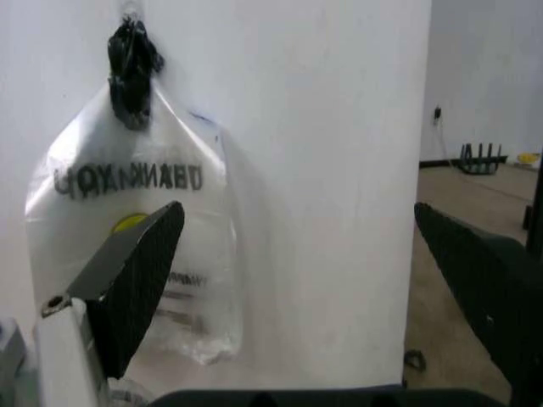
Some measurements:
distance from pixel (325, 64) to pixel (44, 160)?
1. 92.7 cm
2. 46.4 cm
2
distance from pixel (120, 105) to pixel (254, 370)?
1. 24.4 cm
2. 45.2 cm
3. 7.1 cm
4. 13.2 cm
2
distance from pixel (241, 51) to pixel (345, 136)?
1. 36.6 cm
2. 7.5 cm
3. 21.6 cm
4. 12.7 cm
3
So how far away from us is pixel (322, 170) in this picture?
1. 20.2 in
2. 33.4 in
1
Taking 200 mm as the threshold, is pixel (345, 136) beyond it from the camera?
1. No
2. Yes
2
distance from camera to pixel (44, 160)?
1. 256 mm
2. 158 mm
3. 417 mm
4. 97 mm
3
